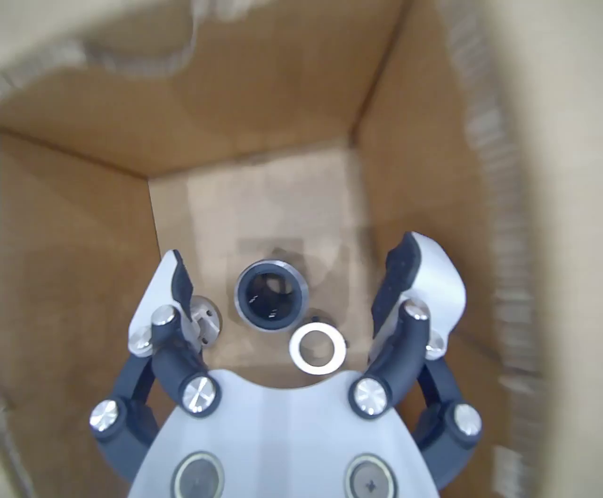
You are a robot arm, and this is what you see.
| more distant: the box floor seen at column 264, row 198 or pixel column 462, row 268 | The box floor seen at column 264, row 198 |
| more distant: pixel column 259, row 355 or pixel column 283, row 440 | Pixel column 259, row 355 |
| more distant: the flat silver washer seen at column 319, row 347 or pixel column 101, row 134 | The flat silver washer seen at column 319, row 347 |
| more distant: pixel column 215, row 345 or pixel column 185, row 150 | Pixel column 215, row 345 |
